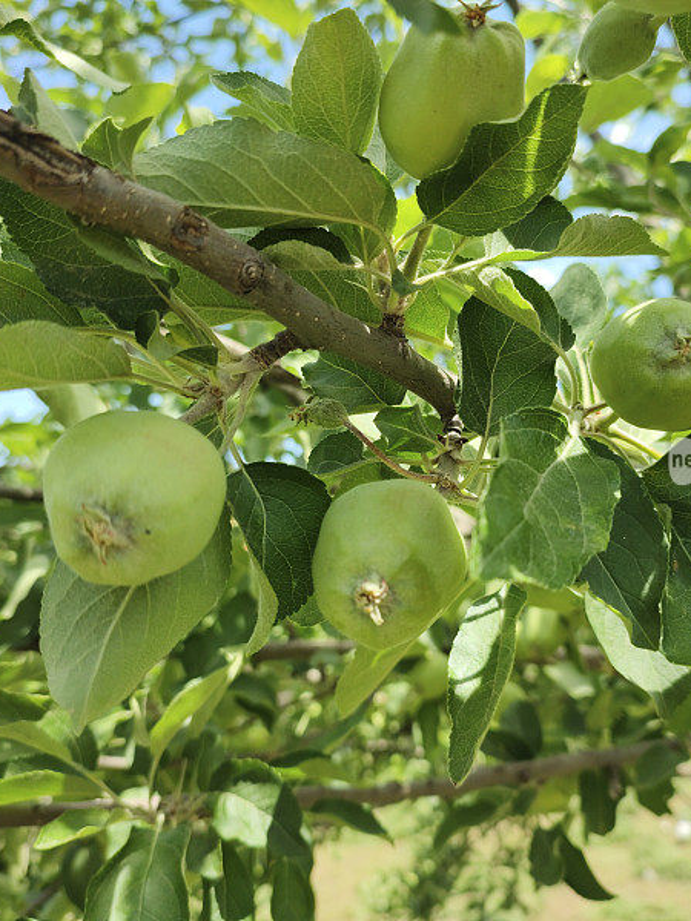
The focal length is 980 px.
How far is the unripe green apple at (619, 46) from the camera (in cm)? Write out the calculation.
Opposite edges: (617, 3), (592, 81)
Real size ≈ 2.1 cm
Size in pixels = √((617 - 592)² + (81 - 3)²) = 82 px
Depth = focal length × real size / size in pixels = 980 × 2.1 / 82 = 25.1 cm
